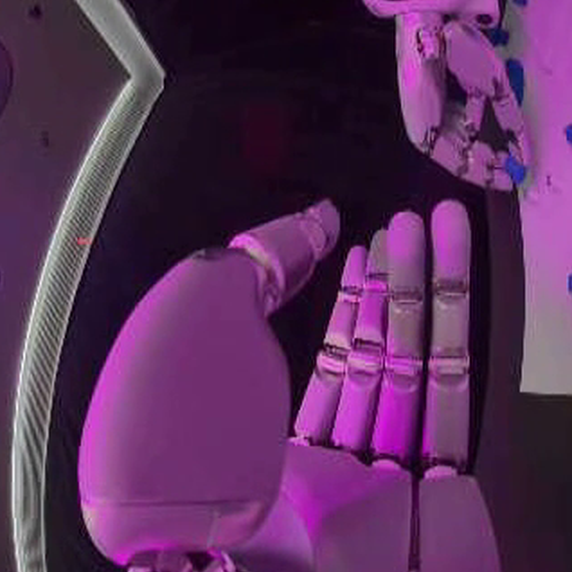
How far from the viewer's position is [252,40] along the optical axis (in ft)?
3.88

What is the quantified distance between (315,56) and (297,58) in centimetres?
8.9

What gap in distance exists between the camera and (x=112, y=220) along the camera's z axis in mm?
1031

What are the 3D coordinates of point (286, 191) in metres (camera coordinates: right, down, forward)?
(0.003, -0.253, 0.802)

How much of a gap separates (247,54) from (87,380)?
1.53 m

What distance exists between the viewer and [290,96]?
93.2 cm

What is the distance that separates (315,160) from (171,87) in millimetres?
1150

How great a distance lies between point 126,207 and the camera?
1.02 meters

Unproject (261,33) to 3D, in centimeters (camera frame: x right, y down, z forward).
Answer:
(-13.5, -117.3, 114.5)

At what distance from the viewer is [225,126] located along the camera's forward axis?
0.99 metres

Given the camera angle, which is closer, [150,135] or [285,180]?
[285,180]

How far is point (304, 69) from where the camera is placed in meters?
0.97

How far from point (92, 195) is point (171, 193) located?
0.53m

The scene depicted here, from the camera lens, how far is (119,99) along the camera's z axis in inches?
43.37

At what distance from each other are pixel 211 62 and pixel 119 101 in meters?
0.58

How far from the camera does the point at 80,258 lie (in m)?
0.97

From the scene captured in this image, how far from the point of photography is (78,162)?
0.94 meters

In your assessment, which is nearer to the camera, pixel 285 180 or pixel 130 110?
pixel 285 180

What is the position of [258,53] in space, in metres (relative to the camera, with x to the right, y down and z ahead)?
(-0.146, -1.013, 1.112)

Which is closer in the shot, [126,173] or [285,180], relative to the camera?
[285,180]

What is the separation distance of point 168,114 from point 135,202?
48.6 cm
